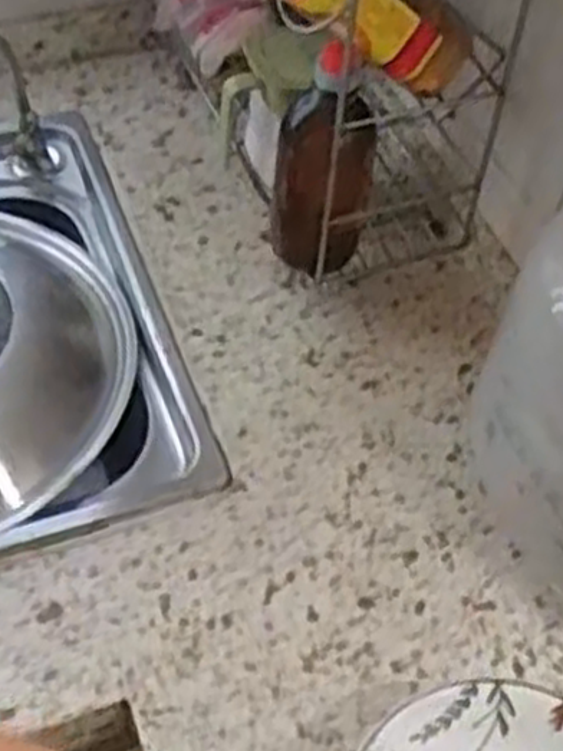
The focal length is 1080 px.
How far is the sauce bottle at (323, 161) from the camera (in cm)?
74.1
